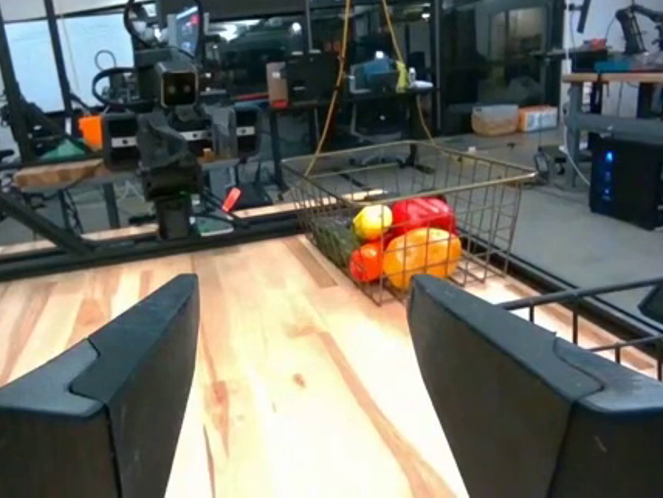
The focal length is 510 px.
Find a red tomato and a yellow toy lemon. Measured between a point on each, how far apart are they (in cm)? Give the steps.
Red tomato: at (420, 211), depth ≈ 62.0 cm
Yellow toy lemon: at (372, 221), depth ≈ 59.9 cm
Offset in the image plane ≈ 6.5 cm
Depth offset = 62.0 − 59.9 = 2.1 cm
Straight-line distance = √(offset in the image plane² + depth offset²) = √(6.5² + 2.1²) = 6.8 cm
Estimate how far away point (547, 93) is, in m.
5.094
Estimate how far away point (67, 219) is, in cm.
174.2
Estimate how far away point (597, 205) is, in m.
3.164
